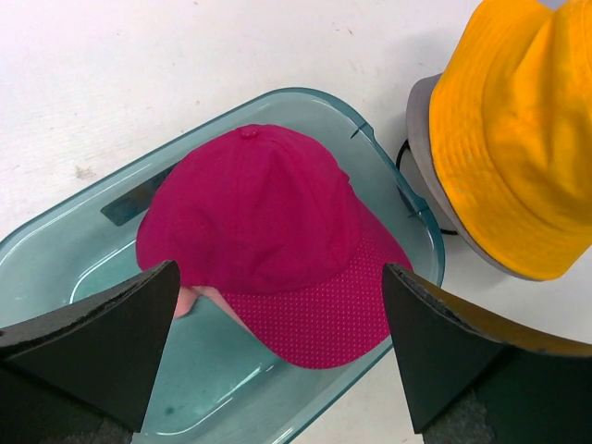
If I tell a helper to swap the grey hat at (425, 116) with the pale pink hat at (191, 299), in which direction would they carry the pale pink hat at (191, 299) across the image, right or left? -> right
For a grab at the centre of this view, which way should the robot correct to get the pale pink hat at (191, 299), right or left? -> left
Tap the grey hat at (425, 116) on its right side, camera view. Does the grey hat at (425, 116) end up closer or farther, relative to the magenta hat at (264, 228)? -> closer
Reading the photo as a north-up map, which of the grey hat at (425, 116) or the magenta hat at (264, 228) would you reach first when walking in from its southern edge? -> the magenta hat
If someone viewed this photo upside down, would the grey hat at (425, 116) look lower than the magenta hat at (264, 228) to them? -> yes
